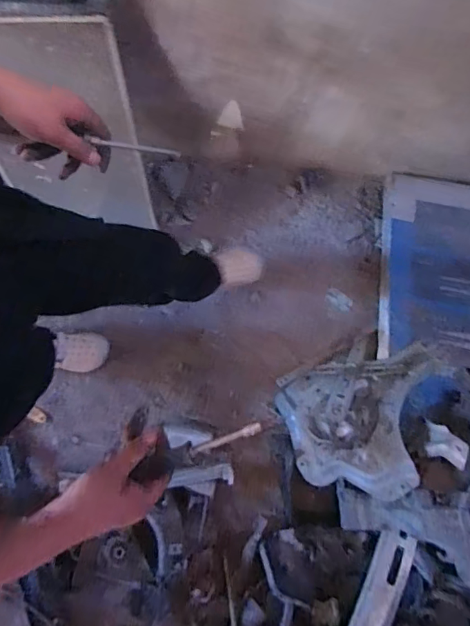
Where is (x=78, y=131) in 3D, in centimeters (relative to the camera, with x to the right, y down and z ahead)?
(-16.3, -19.3, 43.8)

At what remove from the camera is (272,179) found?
144.7cm

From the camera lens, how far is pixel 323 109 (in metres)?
1.09

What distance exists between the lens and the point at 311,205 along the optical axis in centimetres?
146.7

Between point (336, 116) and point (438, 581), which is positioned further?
point (438, 581)

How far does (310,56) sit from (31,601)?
140.7 centimetres

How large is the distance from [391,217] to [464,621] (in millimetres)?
1011

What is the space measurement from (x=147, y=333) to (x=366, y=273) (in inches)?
28.17

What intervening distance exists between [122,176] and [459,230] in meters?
1.06

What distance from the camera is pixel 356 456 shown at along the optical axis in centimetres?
124.0

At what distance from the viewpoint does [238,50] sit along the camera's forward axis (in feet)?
2.88

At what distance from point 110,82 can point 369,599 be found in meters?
1.32

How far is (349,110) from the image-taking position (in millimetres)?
1082

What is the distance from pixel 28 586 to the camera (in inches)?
48.38

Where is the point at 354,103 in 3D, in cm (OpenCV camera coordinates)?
(29.4, -52.5, 105.0)

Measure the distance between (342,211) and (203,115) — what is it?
56.8 cm

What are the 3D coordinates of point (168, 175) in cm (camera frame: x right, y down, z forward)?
(-22.1, -46.8, 142.9)

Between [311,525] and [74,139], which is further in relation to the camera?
[311,525]

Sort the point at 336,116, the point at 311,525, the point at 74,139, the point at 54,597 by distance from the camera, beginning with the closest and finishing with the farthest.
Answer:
the point at 74,139, the point at 336,116, the point at 54,597, the point at 311,525

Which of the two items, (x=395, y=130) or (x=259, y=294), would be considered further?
(x=259, y=294)

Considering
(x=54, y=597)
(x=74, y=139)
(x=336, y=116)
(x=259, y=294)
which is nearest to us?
(x=74, y=139)

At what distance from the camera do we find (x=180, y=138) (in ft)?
4.39

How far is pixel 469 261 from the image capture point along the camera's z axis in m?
1.47
